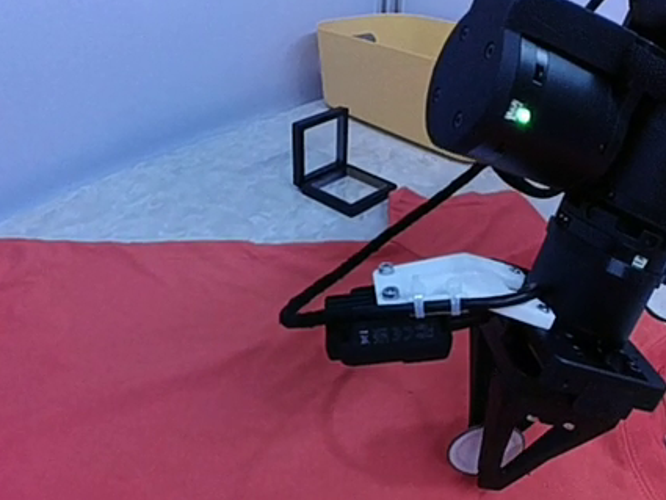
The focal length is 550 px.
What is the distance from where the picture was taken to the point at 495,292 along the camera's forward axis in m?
0.22

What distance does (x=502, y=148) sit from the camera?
183mm

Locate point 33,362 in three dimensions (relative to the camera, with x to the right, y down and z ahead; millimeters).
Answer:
(-212, 78, 348)

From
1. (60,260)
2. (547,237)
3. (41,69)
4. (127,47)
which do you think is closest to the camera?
(547,237)

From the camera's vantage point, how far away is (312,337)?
0.38 m

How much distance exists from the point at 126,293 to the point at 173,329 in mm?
62

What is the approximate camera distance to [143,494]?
272 mm

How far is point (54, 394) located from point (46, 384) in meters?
0.01

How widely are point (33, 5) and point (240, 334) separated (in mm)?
403

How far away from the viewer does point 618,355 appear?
8.56 inches

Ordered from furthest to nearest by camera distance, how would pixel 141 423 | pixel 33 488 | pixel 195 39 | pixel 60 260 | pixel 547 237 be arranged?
1. pixel 195 39
2. pixel 60 260
3. pixel 141 423
4. pixel 33 488
5. pixel 547 237

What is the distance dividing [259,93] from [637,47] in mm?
628

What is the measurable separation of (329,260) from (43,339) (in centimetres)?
23.6

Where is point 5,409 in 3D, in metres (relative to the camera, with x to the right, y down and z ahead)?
(-0.217, 0.104, 0.312)

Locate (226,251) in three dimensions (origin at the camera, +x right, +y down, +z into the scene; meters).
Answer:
(-0.090, 0.001, 0.463)

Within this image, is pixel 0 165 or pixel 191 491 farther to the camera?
pixel 0 165

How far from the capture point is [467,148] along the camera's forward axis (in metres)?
0.19

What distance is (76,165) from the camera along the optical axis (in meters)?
0.59

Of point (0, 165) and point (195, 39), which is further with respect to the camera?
point (195, 39)

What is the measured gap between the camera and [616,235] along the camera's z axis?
0.20 m

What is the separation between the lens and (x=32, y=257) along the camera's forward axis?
1.478 feet

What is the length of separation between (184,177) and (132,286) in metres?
0.19

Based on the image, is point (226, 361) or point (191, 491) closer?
point (191, 491)
